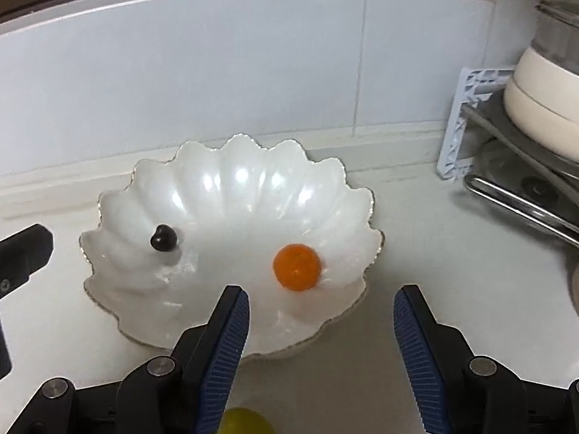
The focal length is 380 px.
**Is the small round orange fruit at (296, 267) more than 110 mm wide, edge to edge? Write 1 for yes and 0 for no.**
0

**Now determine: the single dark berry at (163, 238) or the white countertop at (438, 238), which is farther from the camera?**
white countertop

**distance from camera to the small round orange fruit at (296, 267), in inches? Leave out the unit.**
13.3

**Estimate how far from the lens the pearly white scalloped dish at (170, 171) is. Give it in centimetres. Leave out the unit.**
41.3

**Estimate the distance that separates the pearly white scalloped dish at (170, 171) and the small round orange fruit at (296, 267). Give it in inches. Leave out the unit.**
7.6

